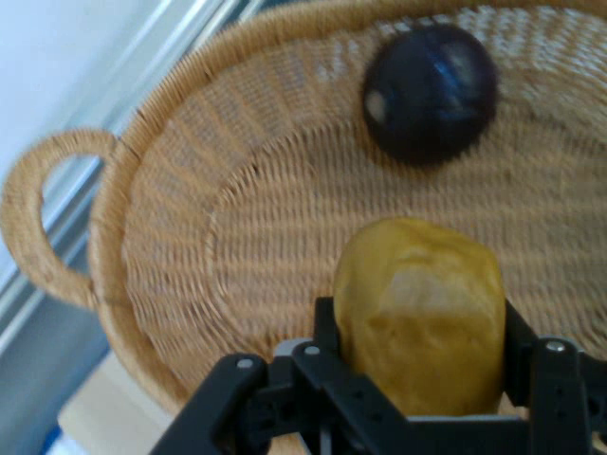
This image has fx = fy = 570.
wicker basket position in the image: column 190, row 238
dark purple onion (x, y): column 431, row 92
